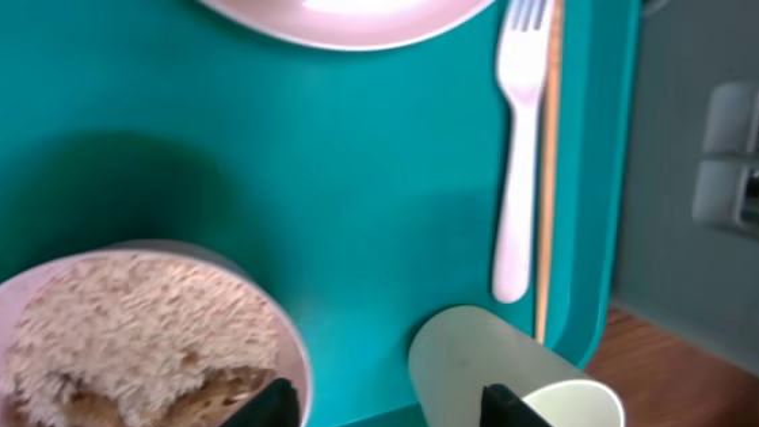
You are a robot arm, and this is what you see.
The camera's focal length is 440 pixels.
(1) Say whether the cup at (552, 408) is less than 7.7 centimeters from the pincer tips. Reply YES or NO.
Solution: NO
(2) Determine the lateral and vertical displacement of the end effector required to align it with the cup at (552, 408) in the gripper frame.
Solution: Right 7.2 centimeters and down 7.7 centimeters
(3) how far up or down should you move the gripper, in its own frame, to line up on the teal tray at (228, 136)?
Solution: Up 3.4 centimeters
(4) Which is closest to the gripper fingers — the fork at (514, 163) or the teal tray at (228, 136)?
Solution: The teal tray
